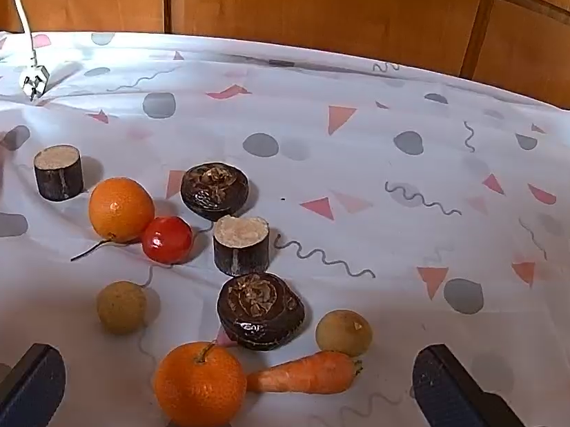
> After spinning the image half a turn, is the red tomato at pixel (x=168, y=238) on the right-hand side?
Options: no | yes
yes
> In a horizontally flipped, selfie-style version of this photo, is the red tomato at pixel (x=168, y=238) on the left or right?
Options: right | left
right
